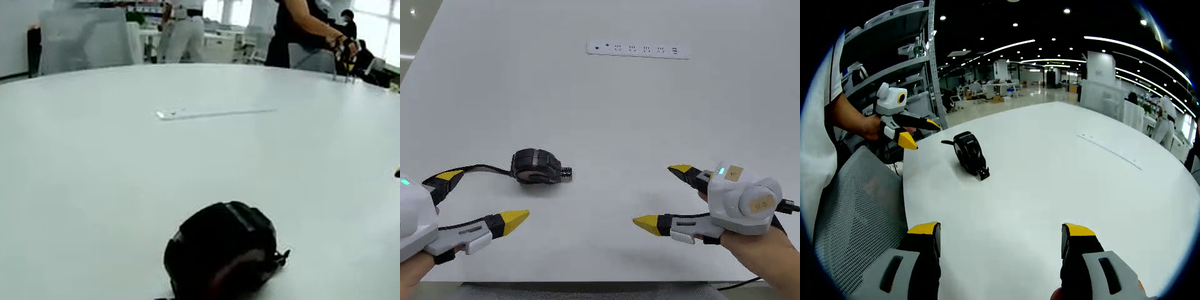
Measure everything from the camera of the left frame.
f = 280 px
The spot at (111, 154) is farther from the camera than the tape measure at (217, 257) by 10 inches.
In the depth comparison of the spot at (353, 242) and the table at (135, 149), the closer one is the spot at (353, 242).
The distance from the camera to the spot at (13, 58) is 130 inches.
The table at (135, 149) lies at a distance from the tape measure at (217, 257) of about 12 inches.
